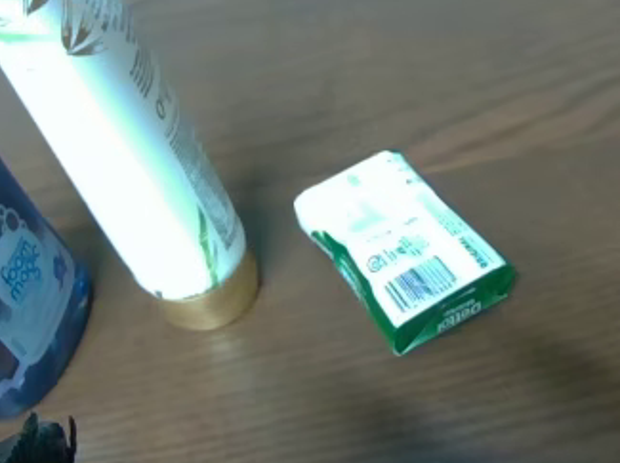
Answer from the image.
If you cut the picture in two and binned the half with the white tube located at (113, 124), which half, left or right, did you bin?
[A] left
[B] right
[A] left
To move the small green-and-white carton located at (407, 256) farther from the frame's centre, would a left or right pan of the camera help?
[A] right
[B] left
[B] left
